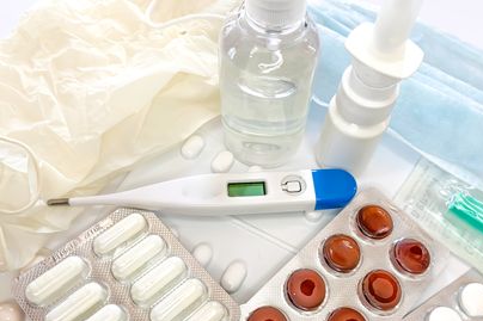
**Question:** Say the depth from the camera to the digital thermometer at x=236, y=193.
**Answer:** About 0.30 m.

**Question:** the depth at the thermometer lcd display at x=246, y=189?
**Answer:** 0.30 m or so.

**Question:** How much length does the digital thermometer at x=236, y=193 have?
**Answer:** Probably 0.12 m.

